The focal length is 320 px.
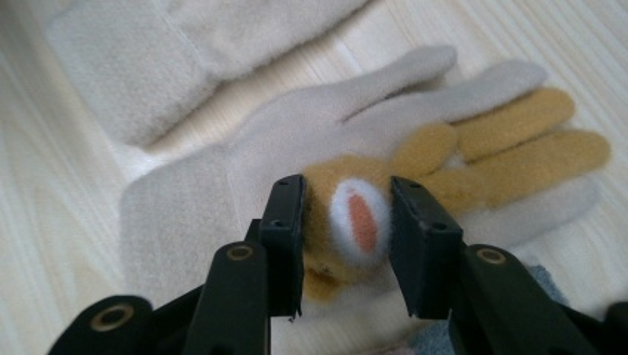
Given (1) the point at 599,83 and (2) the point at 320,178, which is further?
(1) the point at 599,83

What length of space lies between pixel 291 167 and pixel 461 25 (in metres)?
0.121

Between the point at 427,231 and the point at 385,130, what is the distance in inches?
1.91

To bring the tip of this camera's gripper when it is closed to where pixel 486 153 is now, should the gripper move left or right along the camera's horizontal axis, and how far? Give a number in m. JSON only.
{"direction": "right", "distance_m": 0.047}

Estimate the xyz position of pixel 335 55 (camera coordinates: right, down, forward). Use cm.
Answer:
(1.1, -6.1, 16.0)

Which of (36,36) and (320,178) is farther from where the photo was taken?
(36,36)

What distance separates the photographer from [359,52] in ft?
0.526

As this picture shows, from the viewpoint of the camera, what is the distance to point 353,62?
159 millimetres

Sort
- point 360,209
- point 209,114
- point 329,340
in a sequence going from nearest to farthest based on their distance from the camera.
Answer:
point 360,209
point 329,340
point 209,114

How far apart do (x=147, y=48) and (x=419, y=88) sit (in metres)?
0.126

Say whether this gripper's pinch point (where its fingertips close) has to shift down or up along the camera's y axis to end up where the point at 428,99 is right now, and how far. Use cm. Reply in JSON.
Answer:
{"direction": "up", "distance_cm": 3.5}

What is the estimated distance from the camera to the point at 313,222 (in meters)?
0.090

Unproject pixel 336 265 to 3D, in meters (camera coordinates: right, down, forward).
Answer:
(0.006, 0.024, 0.088)

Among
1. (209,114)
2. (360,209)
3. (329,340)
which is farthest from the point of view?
(209,114)

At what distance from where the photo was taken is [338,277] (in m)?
0.091

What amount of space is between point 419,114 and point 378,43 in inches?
2.65

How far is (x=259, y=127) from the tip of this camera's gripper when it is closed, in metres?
0.037

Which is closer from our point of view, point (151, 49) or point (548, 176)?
point (548, 176)

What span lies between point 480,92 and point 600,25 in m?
0.101

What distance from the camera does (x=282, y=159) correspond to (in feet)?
0.360

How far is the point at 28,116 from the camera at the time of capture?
16.2 cm

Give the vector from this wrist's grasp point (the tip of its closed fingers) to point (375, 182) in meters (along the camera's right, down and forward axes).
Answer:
(0.009, -0.005, -0.021)

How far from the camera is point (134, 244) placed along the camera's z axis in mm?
129

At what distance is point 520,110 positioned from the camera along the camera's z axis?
0.111 m

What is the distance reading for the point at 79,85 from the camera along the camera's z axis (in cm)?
14.5

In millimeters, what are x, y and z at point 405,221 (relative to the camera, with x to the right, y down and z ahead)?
(23, 11, 80)

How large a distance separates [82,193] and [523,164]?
0.186 meters
